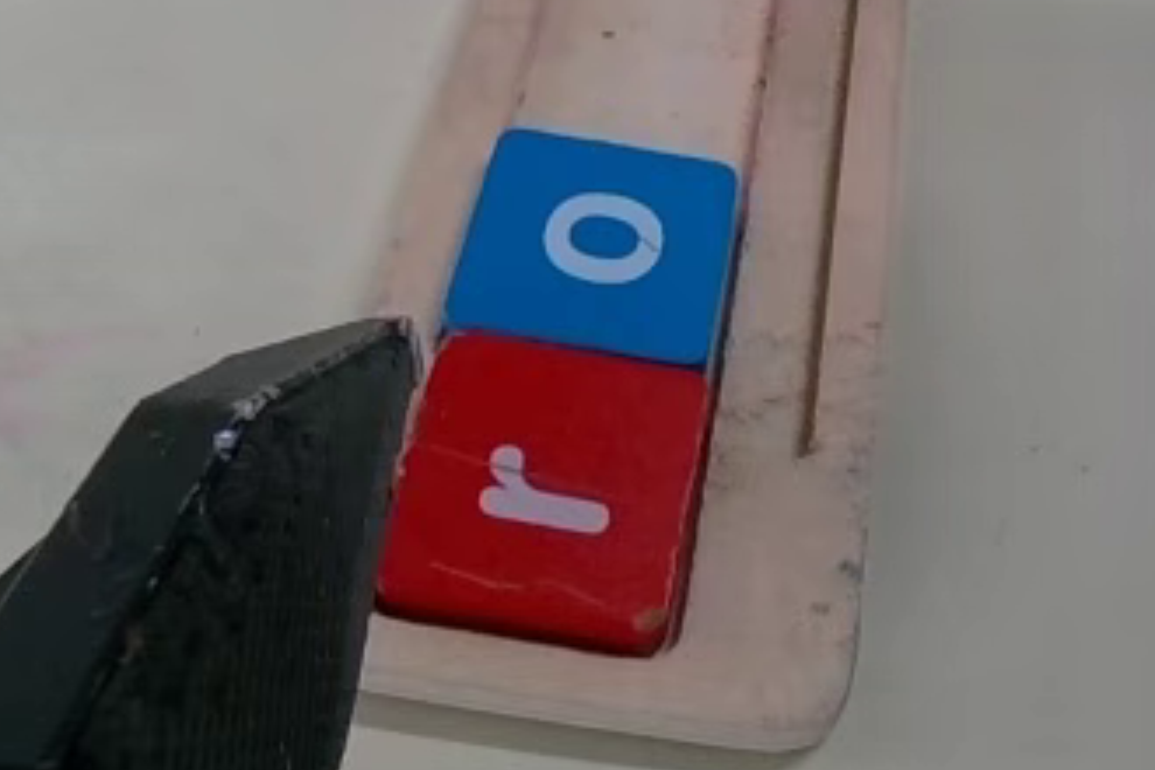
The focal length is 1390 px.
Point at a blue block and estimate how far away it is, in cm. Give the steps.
Pixel: (596, 246)
Opposite edges: (470, 225), (729, 268)
Size in the image = √((729 - 470)² + (268 - 225)²) = 263 px
True size ≈ 3.2 cm
Distance = focal length × true size / size in the image = 1390 × 3.2 / 263 = 16.9 cm
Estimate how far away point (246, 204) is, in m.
0.18
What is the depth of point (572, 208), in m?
0.17
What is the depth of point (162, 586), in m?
0.06
